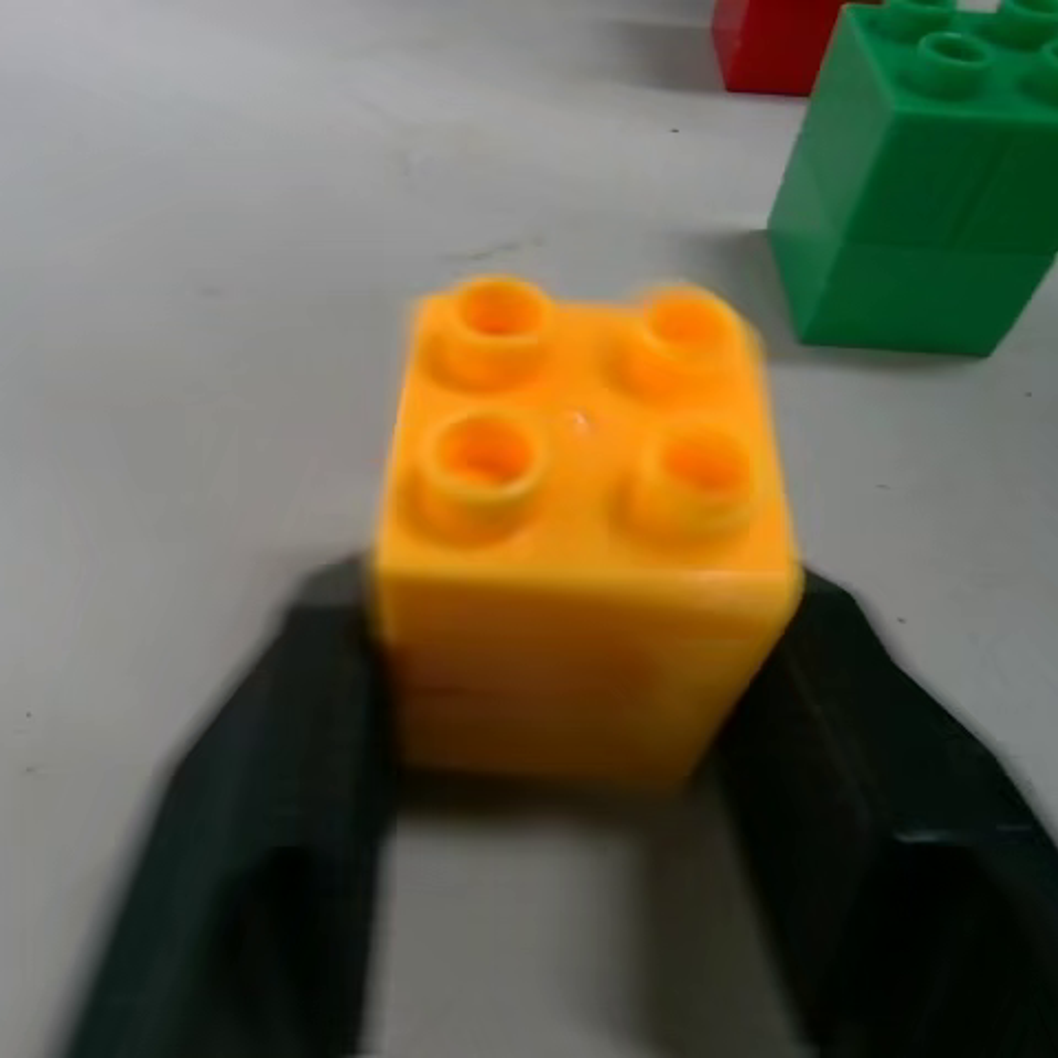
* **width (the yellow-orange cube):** 3.4 centimetres.
